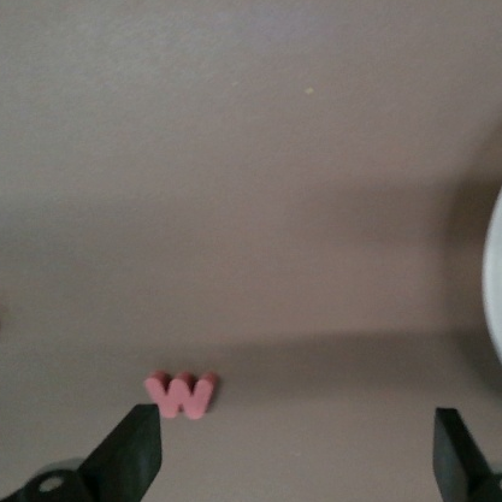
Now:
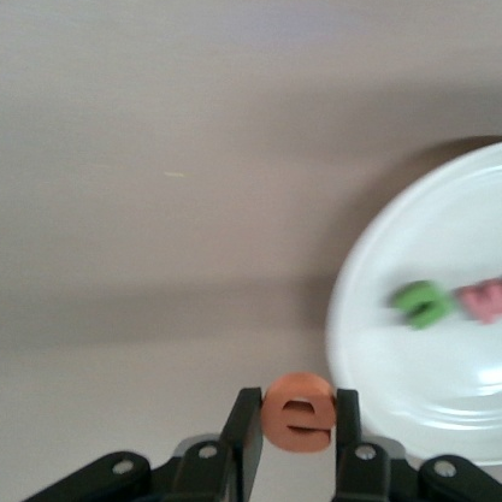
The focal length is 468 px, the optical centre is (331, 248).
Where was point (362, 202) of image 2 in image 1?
out of view
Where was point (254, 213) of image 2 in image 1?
[387, 140]
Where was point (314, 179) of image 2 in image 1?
[454, 96]
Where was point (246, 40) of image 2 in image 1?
out of view
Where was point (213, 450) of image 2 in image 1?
on the gripper
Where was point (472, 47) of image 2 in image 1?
out of view
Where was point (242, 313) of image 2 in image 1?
[371, 263]
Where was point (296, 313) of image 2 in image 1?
[433, 262]
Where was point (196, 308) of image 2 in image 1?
[320, 257]
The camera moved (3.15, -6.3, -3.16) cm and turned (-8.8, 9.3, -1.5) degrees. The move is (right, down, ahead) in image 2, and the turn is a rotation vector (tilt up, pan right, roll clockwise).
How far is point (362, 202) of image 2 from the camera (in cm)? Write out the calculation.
Same point in image 1: out of view, so can't triangulate
Depth ≈ 23.6 cm
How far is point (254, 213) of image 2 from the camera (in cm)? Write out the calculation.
Same point in image 1: (387, 140)
Lens distortion: small
Without the rotation = (387, 140) rotated by (8.8, -9.3, 1.5) degrees = (315, 62)
Parallax in y = 62 - 213 = -151 px
Pixels from centre = 62 - 248 = -186 px
Depth = (focal length · move down - pixels from centre · move ahead) / parallax = (468 · (-6.3) - (-186) · (-3.16)) / (-151) = (-2948.4 - 587.76) / (-151) = -3536.16 / (-151) = 23.4 cm
